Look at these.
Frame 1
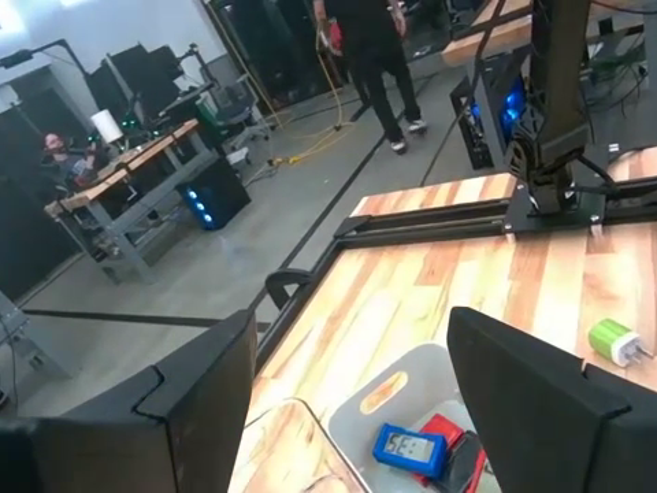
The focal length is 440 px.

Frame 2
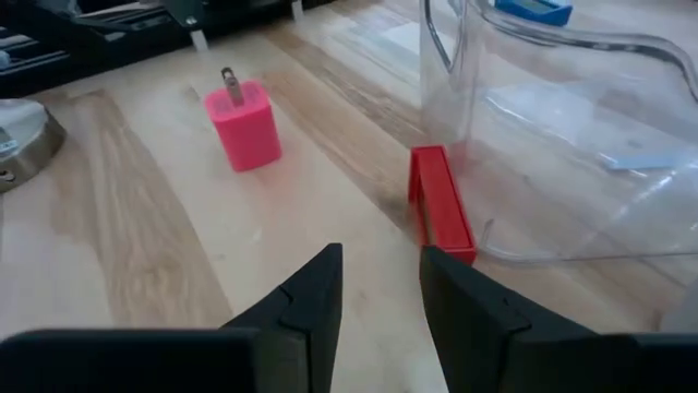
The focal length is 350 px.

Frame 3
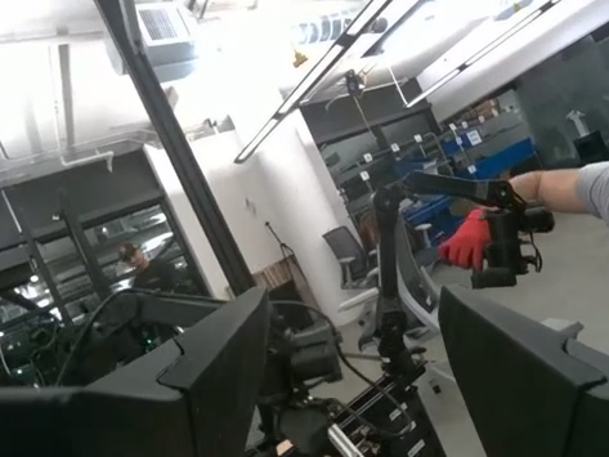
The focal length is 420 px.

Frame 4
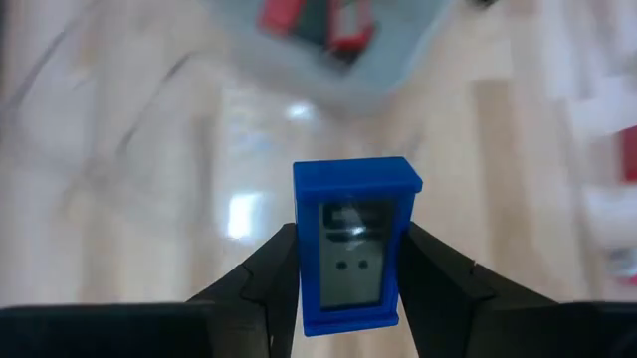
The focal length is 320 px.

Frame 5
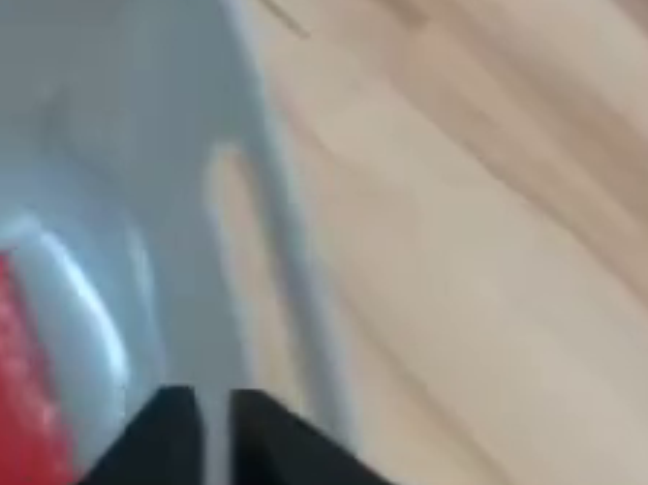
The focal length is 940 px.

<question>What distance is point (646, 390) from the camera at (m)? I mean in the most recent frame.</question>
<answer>about 0.26 metres</answer>
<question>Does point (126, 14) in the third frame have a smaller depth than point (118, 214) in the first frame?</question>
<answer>yes</answer>
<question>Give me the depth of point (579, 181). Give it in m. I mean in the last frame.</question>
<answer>about 0.27 metres</answer>
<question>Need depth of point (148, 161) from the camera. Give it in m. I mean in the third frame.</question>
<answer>about 4.42 metres</answer>
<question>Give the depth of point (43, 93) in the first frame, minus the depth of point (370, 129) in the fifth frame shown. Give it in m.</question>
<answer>4.06 metres</answer>
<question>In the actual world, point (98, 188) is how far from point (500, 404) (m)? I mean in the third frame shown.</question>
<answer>about 4.65 metres</answer>
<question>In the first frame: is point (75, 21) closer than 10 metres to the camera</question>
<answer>yes</answer>
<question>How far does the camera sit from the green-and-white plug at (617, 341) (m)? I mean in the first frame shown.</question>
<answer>about 0.43 metres</answer>
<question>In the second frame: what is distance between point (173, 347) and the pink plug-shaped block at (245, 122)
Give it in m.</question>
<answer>about 0.18 metres</answer>
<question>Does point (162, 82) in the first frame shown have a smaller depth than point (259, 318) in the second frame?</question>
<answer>no</answer>
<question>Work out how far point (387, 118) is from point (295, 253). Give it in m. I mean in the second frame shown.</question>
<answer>about 0.12 metres</answer>
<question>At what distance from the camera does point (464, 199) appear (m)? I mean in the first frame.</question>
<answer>about 0.82 metres</answer>
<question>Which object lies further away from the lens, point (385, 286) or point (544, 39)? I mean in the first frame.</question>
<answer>point (385, 286)</answer>
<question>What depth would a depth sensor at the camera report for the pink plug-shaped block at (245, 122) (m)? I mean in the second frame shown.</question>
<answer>about 0.20 metres</answer>
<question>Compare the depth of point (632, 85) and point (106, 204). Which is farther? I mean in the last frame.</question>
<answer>point (632, 85)</answer>
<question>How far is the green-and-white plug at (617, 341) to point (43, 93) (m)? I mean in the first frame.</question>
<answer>about 5.24 metres</answer>
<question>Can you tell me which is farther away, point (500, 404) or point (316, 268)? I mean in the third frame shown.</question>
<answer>point (316, 268)</answer>
